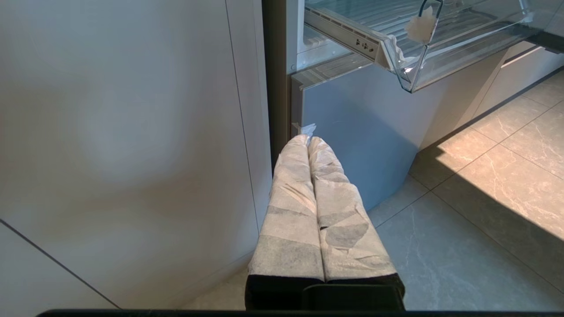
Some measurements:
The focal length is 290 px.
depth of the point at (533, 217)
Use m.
1.278 m
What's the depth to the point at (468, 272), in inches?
44.0 in
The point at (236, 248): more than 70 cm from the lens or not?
Yes
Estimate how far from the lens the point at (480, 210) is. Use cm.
130.1 cm
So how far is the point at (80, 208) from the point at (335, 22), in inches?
24.0 in
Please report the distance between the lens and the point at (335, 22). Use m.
0.556 m
